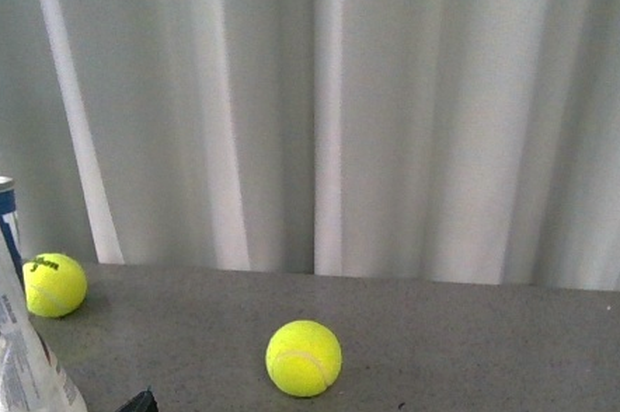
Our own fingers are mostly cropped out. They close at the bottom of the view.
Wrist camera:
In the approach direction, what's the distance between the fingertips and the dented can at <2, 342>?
0.214 meters

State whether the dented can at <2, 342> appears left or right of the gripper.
left

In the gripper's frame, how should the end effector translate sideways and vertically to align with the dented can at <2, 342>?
0.224 meters left and 0.141 meters down

